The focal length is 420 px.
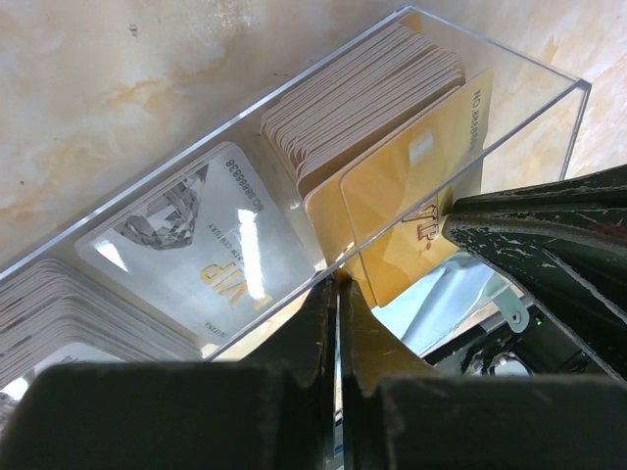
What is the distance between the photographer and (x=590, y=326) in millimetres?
130

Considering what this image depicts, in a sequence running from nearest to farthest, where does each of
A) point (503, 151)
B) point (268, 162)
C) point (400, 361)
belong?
point (400, 361) → point (268, 162) → point (503, 151)

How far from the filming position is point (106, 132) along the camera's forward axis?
111 mm

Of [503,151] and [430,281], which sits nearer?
[503,151]

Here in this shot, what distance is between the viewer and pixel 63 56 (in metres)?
0.096

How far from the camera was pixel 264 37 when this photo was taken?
0.116 metres

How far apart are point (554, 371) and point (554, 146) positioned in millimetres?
309

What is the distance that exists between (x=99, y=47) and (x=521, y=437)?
0.109 meters

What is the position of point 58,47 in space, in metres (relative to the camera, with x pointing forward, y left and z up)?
(0.094, 0.055, 0.041)

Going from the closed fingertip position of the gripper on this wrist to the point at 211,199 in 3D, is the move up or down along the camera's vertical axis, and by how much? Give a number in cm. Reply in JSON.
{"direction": "up", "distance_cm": 3.0}

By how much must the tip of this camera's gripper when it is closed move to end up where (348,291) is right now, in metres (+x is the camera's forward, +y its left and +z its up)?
(-0.023, -0.002, 0.003)

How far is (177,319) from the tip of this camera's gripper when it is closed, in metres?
0.060

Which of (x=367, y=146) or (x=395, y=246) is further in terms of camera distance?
(x=395, y=246)

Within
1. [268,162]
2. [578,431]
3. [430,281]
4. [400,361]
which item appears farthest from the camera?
[430,281]

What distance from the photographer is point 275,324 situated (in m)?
0.214

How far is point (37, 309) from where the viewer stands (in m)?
0.110

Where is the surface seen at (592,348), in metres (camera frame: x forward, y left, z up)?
(0.128, -0.088, -0.036)

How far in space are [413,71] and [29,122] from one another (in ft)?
0.315

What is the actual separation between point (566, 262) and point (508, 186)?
14.9 cm

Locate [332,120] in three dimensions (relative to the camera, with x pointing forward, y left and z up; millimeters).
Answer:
(113, -5, 31)

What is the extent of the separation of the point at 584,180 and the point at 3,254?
0.161 meters

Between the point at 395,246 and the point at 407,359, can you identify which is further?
the point at 395,246

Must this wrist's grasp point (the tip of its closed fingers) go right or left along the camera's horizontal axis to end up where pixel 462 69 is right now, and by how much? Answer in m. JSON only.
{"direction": "right", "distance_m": 0.033}

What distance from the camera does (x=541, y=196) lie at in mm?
121

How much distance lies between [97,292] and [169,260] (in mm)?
22

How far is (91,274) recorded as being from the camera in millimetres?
126

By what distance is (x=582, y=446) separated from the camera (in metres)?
0.029
